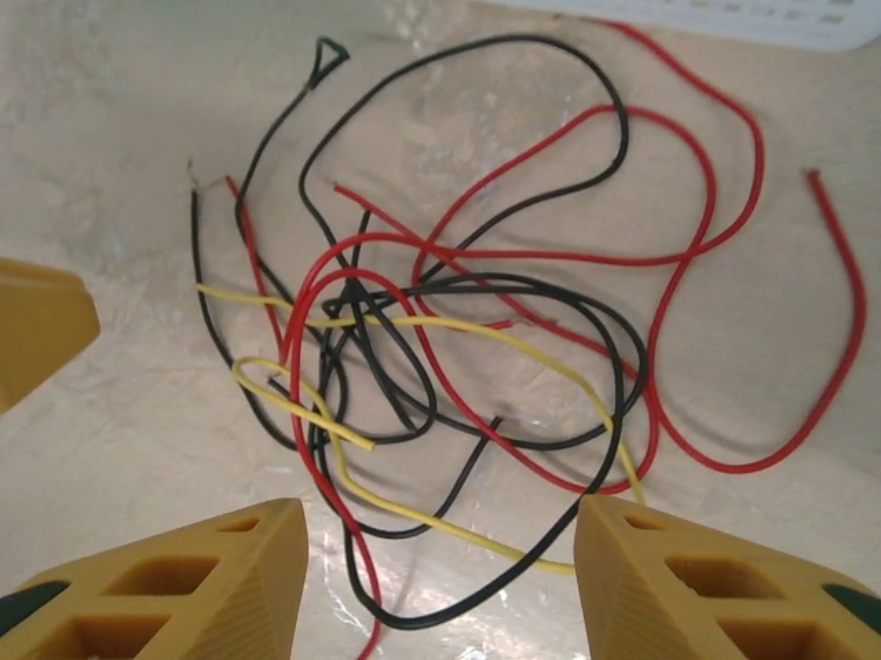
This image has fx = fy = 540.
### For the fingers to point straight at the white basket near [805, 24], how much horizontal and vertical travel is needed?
Right 128 mm and up 82 mm

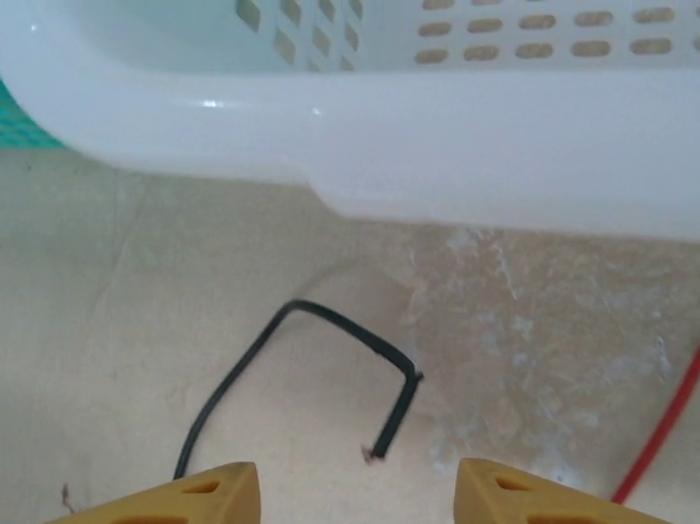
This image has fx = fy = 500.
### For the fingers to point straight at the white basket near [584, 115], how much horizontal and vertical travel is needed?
Right 22 mm and up 67 mm

